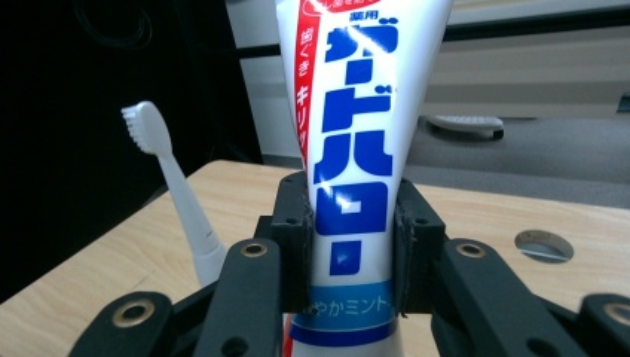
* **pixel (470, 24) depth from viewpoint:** 86.8 cm.
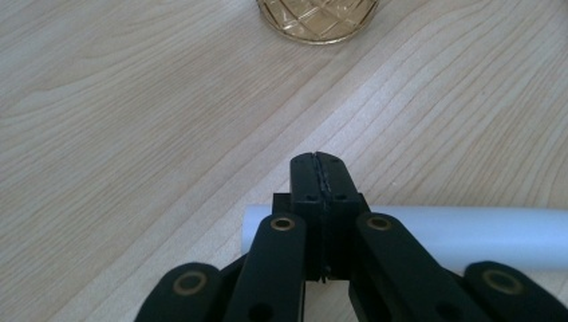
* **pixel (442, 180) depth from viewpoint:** 13.6 cm.
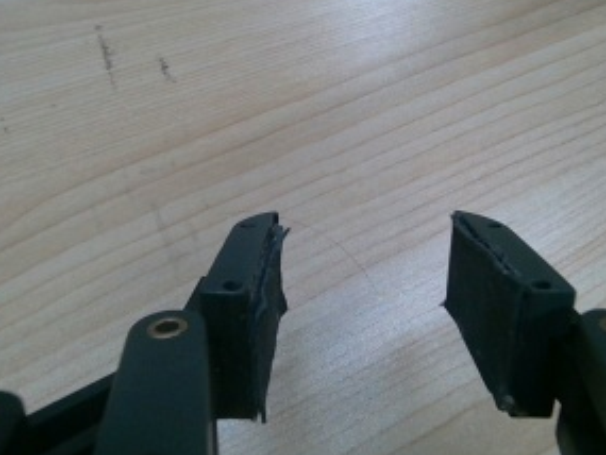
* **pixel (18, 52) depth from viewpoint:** 19.8 cm.
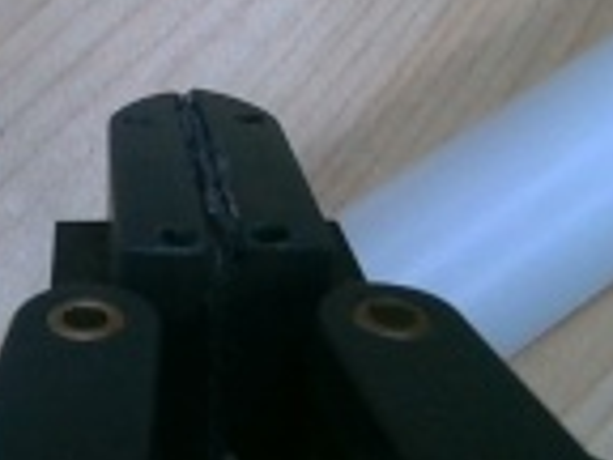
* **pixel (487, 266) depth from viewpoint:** 10.4 cm.
